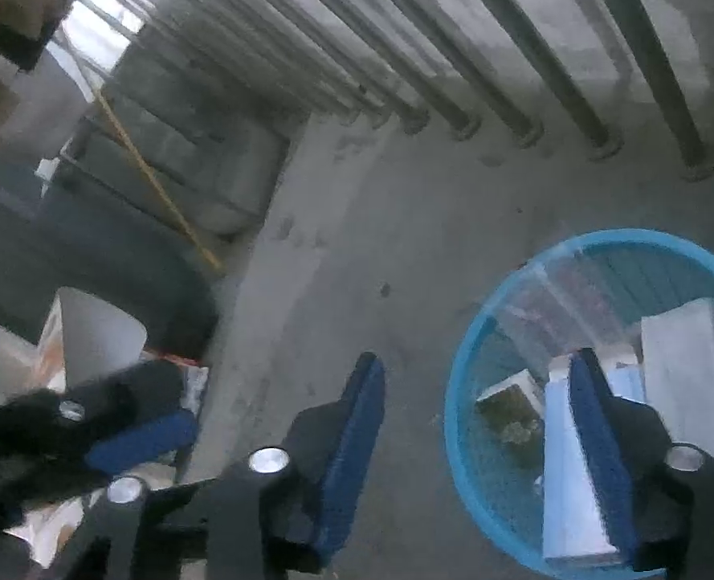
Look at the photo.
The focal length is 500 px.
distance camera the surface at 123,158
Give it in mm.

Looks like 1483mm.

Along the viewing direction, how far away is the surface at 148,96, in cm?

Roughly 153.8cm.

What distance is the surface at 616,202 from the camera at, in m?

About 0.605m from the camera.

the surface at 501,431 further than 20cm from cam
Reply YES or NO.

YES

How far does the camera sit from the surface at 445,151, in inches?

Roughly 37.2in.

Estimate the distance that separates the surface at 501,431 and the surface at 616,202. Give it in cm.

Around 40.2cm, point to point.

